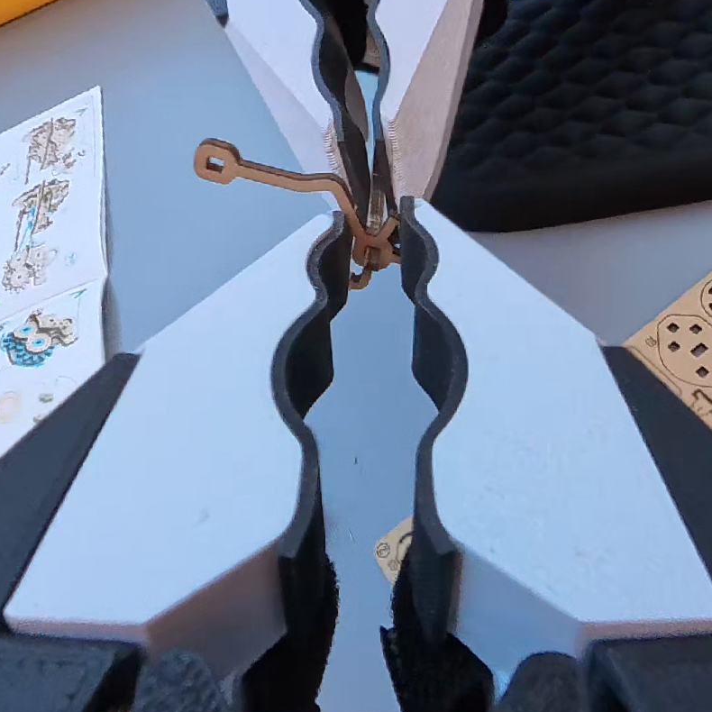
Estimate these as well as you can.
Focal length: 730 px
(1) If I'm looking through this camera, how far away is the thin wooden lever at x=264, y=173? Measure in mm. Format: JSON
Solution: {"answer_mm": 138}
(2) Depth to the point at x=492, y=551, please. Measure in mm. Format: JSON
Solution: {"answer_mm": 72}
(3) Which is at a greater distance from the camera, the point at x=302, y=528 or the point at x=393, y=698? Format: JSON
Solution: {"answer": "point at x=393, y=698"}
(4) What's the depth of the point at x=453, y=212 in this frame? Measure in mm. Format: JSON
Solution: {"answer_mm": 298}
